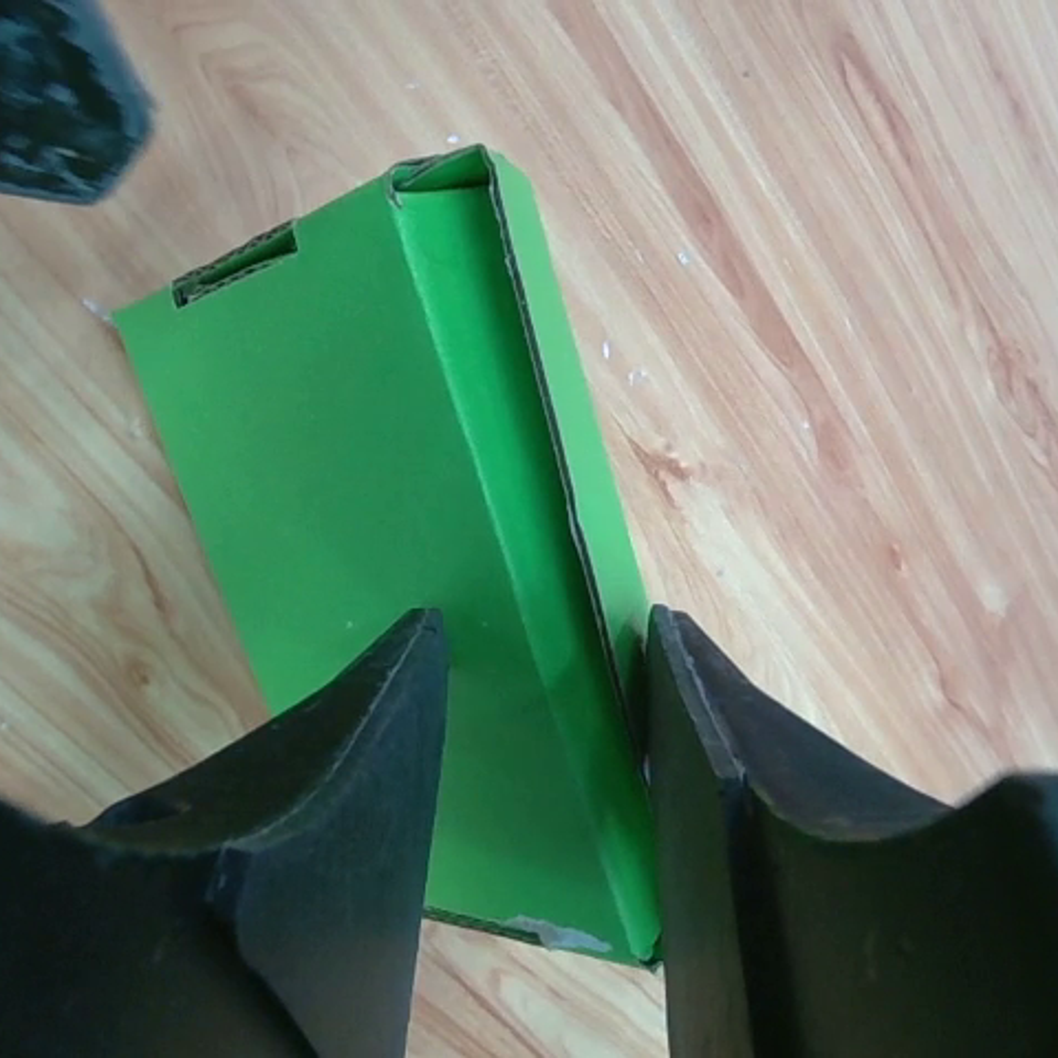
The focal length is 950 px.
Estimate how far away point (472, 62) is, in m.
0.226
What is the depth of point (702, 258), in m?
0.271
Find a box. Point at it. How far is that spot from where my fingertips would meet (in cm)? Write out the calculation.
Where the fingertips would meet: pixel (501, 638), depth ≈ 14.9 cm
Box: pixel (358, 364), depth ≈ 13.9 cm
Ahead = object depth − fingertip depth = 13.9 − 14.9 = -1.0 cm
Right of the fingertips ≈ -2.1 cm
Down from the fingertips ≈ -4.1 cm
Straight-line distance = √(ahead² + right² + down²) = √((-1.0)² + (-2.1)² + (-4.1)²) = 4.7 cm
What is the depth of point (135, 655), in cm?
18.3
